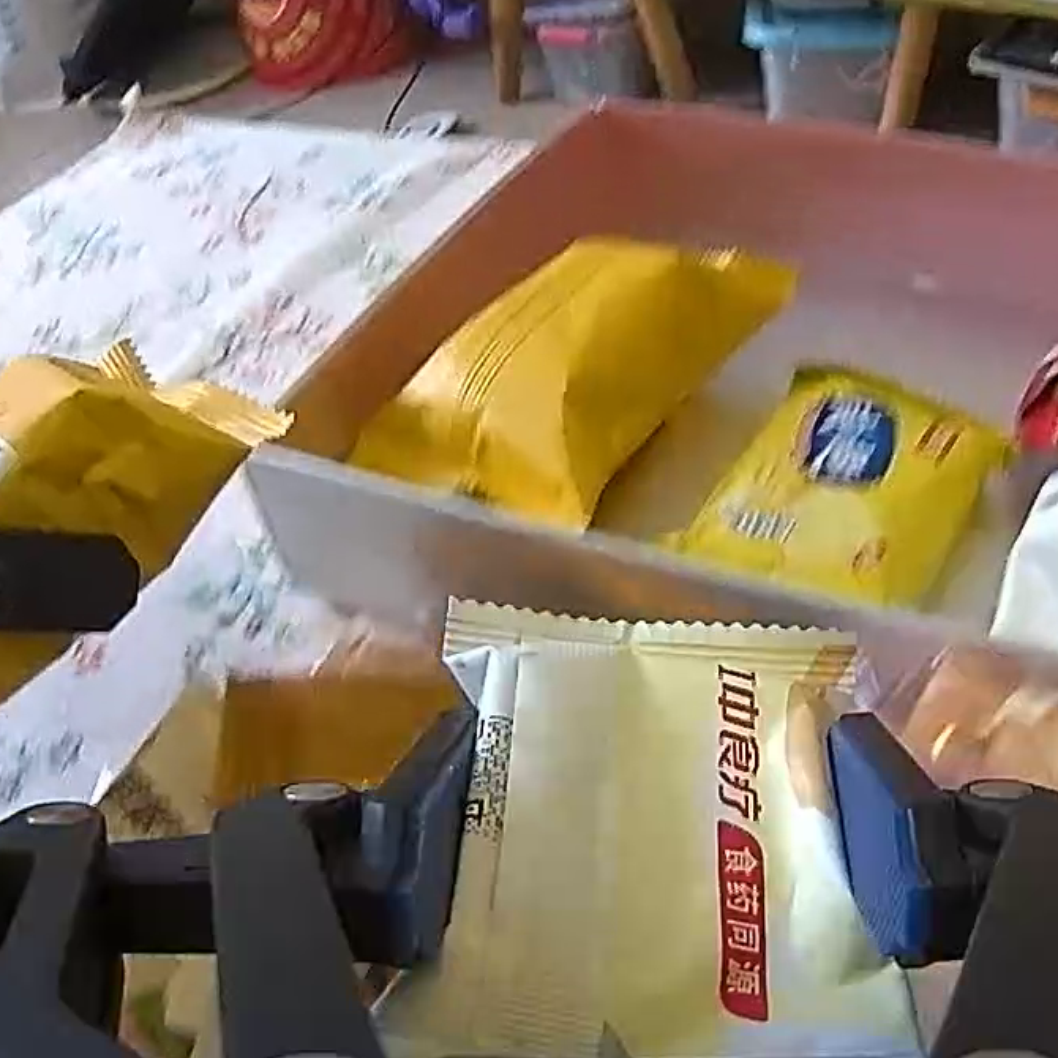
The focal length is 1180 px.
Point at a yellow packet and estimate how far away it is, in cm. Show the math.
Position in the image: (572, 367)
Opposite edges: (496, 300), (649, 436)
Size in the image = √((649 - 496)² + (436 - 300)²) = 205 px
Physical size ≈ 5.0 cm
Depth = focal length · physical size / size in the image = 1180 · 5.0 / 205 = 28.8 cm
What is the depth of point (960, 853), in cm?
9.4
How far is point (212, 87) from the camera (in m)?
1.425
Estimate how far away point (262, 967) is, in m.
0.067
